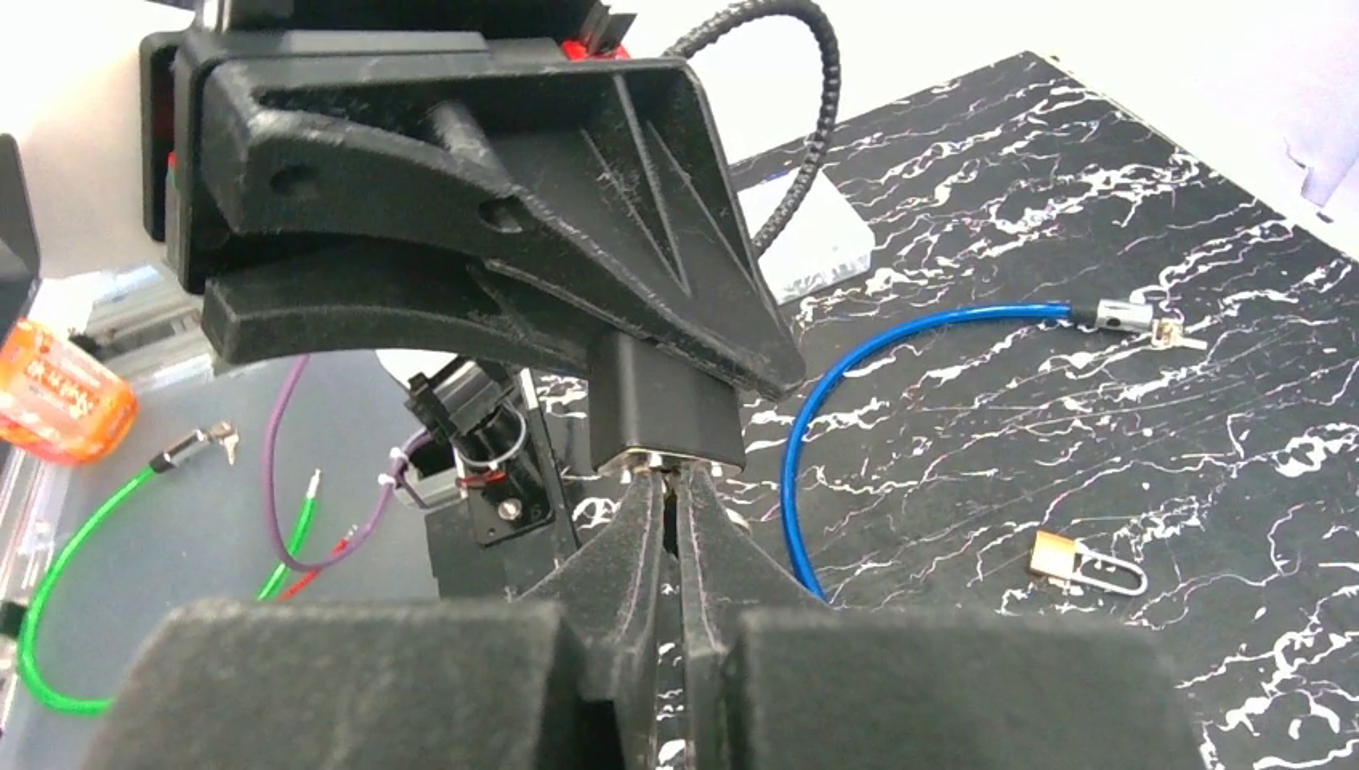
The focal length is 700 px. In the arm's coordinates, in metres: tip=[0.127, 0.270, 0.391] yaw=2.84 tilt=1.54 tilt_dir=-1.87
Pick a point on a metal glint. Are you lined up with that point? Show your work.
Metal glint: pixel (661, 466)
Going straight down, the gripper lands at: (671, 481)
Error right in the image ≈ -0.001 m
Error up in the image ≈ -0.001 m
Image right, in the arm's axes = (cos(yaw), sin(yaw)) = (cos(2.84), sin(2.84)) = (-0.955, 0.297)
Image up, in the arm's axes = (-sin(yaw), cos(yaw)) = (-0.297, -0.955)
Move = error right · image right + error up · image up = -0.001 · (-0.955, 0.297) + (-0.001) · (-0.297, -0.955) = (0.001, 0.001) m
Target = tip + move = (0.127, 0.270) + (0.001, 0.001) = (0.128, 0.271) m
Distance to move = √(0.001² + 0.001²) = 0.001 m
Lined up (within 0.02 m)? 0.001 < 0.02, so yes
